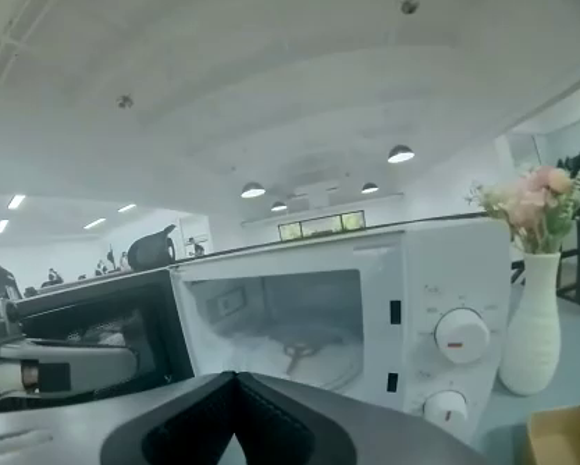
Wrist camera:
Point <180, 322>: how much farther than point <71, 359>?
Answer:
Approximately 233 millimetres.
Checking: how far is point <234, 262> from my camera right now?
Answer:
Approximately 258 millimetres.
Please give distance of point <296, 319> from point <273, 252>.
Answer:
Approximately 347 millimetres.
am i right that point <296, 319> is further from camera than point <111, 123>
Return a boolean.
Answer:
False
